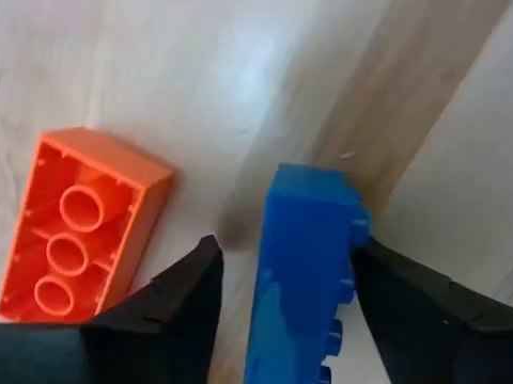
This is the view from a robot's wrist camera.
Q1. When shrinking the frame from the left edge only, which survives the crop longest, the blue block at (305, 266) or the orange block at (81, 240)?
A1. the blue block

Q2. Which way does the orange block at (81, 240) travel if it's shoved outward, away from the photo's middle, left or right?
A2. left

